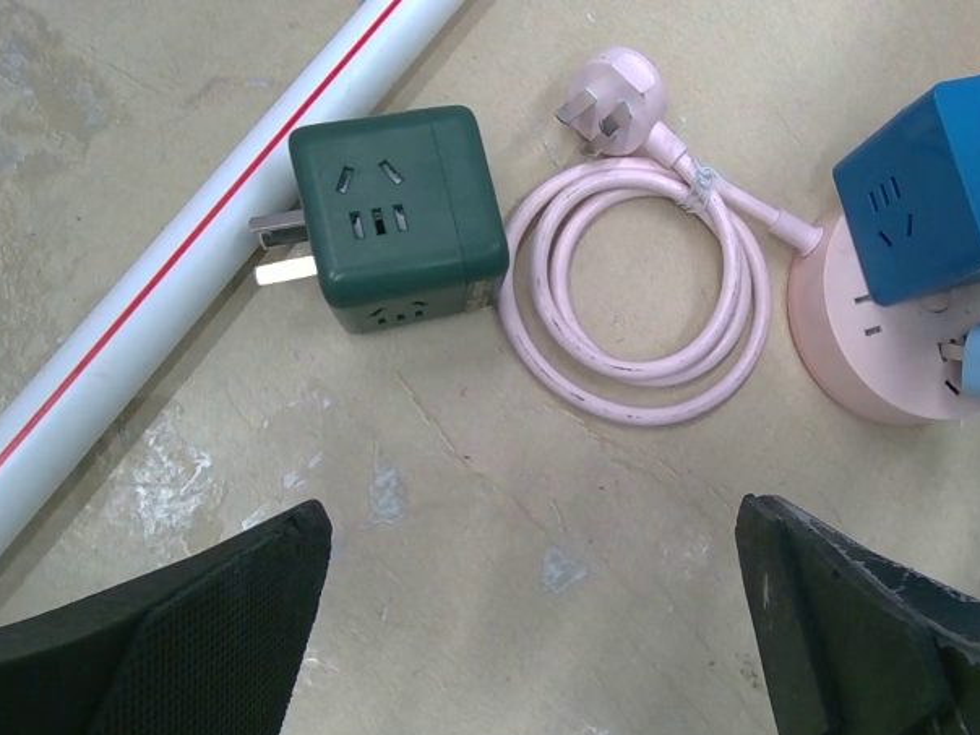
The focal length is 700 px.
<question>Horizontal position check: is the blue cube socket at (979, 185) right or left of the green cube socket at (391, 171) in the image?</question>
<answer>Right</answer>
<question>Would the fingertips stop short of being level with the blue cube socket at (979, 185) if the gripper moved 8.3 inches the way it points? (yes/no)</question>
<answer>No</answer>
